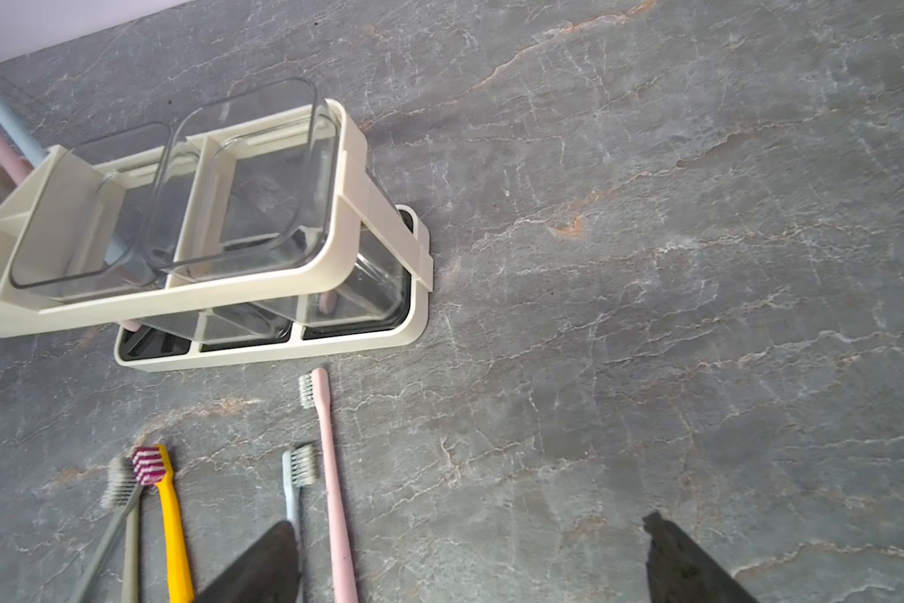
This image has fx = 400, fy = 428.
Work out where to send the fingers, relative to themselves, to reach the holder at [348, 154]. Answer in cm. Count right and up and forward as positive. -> -5.3, 6.9, 11.9
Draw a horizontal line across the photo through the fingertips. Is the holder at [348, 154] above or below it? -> above
